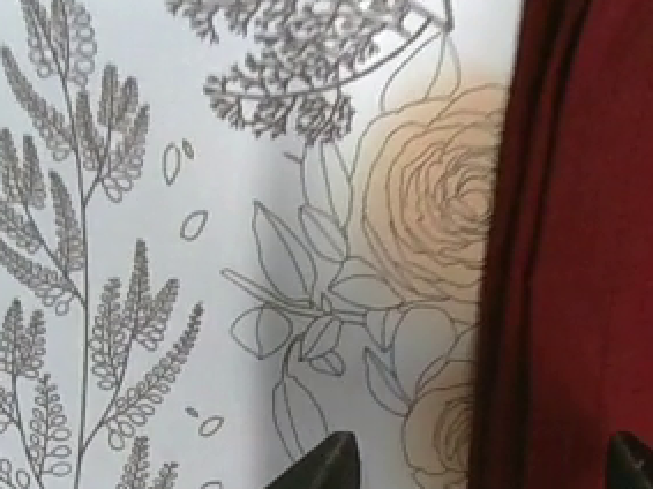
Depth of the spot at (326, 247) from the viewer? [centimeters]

15.4 cm

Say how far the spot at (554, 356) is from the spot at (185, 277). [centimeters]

6.3 cm

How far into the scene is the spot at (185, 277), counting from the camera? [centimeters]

15.5 cm

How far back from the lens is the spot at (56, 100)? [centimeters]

15.1 cm

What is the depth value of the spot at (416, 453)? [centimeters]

15.9 cm

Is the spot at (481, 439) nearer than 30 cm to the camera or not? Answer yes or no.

yes

